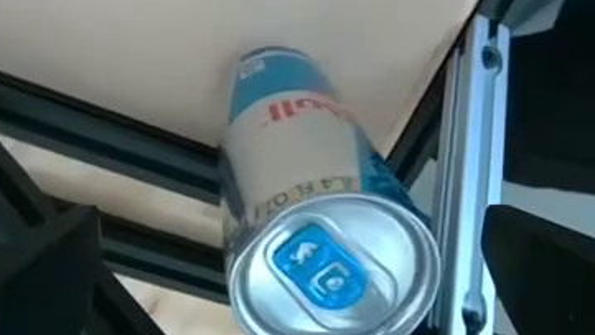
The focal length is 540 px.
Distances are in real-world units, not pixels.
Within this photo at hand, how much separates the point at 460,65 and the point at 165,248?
0.17 meters

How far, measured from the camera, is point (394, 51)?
0.25 meters

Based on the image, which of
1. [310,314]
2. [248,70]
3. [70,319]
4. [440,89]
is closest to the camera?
[70,319]

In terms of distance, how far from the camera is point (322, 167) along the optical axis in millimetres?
154

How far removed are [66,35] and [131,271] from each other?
0.12 metres

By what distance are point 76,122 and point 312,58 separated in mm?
109

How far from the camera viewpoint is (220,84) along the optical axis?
9.75 inches

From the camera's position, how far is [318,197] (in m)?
0.15

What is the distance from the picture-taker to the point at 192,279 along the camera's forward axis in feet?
0.90

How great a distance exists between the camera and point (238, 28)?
23.6cm

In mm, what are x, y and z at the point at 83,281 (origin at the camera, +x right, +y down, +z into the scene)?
(-39, 21, 94)

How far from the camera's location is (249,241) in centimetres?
14.5

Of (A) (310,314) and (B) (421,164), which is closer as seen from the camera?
(A) (310,314)

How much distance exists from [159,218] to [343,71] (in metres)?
0.12

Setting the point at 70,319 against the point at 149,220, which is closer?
the point at 70,319

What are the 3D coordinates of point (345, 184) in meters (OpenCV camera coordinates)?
(0.013, 0.004, 0.150)

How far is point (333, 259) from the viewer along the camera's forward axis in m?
0.15
